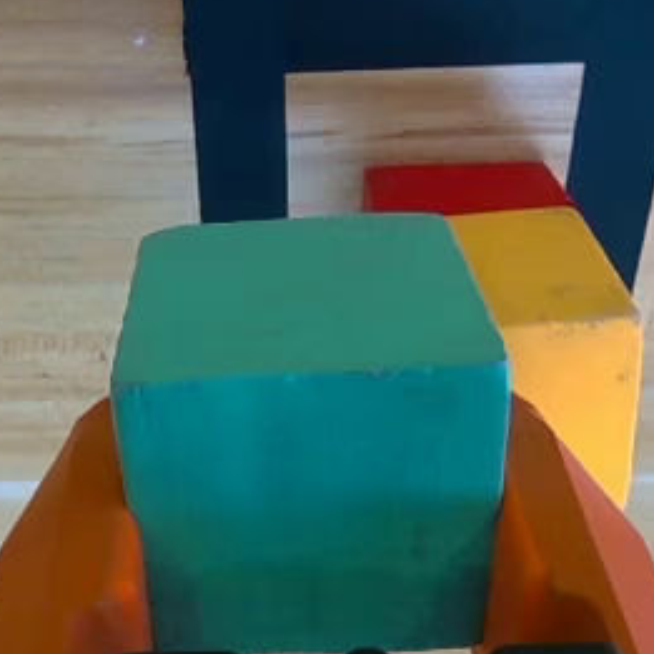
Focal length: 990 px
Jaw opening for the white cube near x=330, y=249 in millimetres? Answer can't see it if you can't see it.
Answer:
can't see it
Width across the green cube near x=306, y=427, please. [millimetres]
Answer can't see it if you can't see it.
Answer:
42
